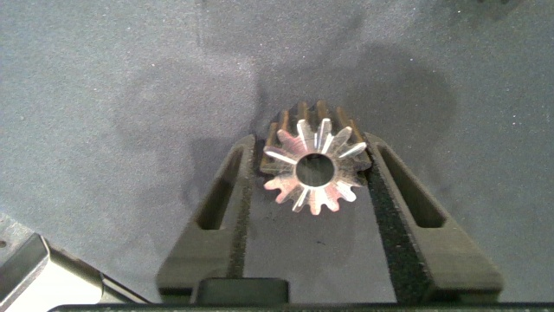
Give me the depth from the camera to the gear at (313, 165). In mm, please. 110mm from the camera.
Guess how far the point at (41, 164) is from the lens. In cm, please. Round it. 14cm, roughly.
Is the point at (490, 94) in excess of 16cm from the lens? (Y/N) N
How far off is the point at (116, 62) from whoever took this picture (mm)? Around 116mm.
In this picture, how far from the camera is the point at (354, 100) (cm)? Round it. Maybe 12cm.
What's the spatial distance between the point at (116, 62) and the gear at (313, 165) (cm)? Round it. Best guess: 9cm.
